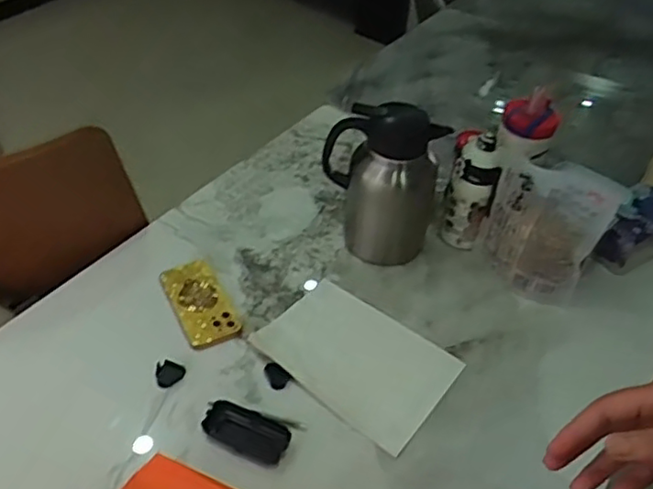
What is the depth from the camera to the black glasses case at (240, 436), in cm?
83.9
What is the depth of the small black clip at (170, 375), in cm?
89.8
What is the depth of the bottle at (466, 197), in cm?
107.8
